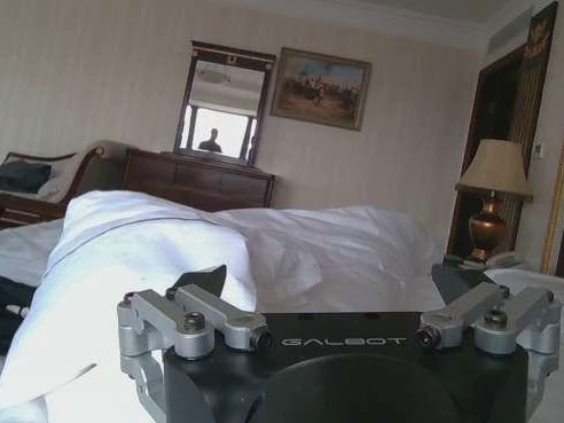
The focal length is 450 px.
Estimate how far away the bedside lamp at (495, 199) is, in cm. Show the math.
Actual size ≈ 56.3 cm
Edges: (484, 140), (502, 236)
Size in pixels = √((502 − 484)² + (236 − 140)²) = 98 px
Distance = focal length × actual size ÷ size in pixels = 450 × 56.3 ÷ 98 = 258.5 cm
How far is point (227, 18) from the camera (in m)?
3.96
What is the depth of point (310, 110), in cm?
394.6
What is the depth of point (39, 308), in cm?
44.8
